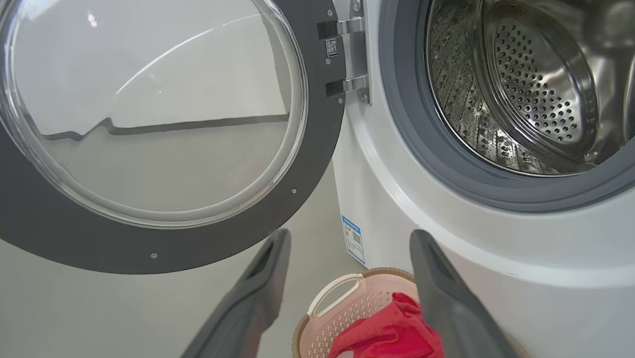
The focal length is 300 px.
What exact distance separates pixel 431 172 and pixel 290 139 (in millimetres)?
194

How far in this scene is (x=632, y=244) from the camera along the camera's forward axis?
0.215 metres

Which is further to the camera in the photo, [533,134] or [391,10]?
[533,134]

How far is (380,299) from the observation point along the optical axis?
457 mm

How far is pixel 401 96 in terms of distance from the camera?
38.3 centimetres

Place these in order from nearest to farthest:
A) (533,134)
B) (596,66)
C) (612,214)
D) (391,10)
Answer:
(612,214), (391,10), (596,66), (533,134)

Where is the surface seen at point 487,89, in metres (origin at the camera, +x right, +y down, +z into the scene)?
(0.338, -0.177, 0.576)

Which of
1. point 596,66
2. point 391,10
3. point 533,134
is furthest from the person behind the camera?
point 533,134

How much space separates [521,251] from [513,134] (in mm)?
337

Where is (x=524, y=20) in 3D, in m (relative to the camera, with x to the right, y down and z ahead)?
(0.359, -0.275, 0.492)

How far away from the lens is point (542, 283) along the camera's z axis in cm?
28.3

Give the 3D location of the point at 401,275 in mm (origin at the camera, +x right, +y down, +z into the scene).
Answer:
(127, 145, 442)

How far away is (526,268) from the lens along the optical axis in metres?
0.304

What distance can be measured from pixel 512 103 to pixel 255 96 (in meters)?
0.489

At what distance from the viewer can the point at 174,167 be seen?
0.387 m

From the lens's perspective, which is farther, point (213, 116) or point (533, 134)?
point (533, 134)

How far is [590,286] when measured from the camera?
0.243 meters

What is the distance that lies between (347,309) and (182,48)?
399 millimetres

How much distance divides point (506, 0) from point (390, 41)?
314mm

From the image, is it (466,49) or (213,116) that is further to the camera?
(466,49)

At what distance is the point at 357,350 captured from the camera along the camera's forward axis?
0.367m

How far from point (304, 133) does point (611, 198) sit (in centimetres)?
33.8

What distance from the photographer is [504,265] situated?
0.324 metres
